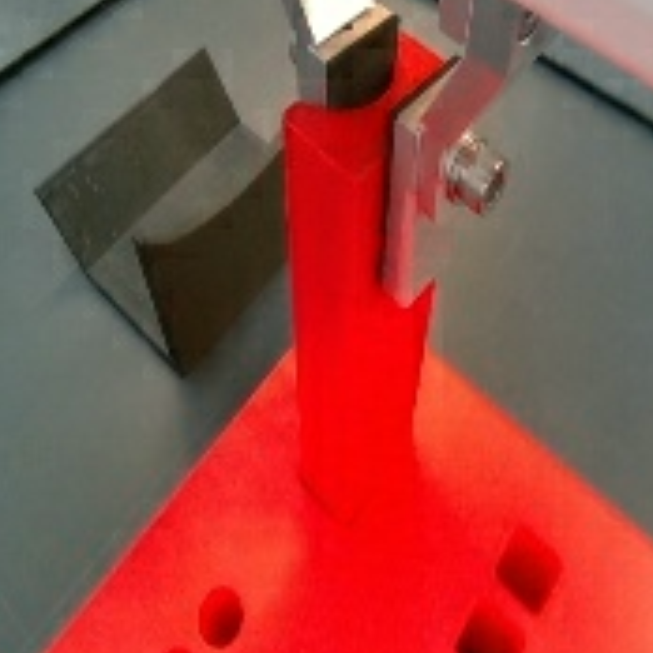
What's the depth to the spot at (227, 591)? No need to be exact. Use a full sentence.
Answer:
In camera coordinates, the spot at (227, 591) has a depth of 20 centimeters.
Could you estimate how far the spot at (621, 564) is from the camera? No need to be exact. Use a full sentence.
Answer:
The spot at (621, 564) appears at a camera distance of 20 centimeters.
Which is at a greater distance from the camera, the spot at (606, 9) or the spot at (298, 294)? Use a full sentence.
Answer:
Between the spot at (298, 294) and the spot at (606, 9), the one that lies farther from the camera is the spot at (298, 294).
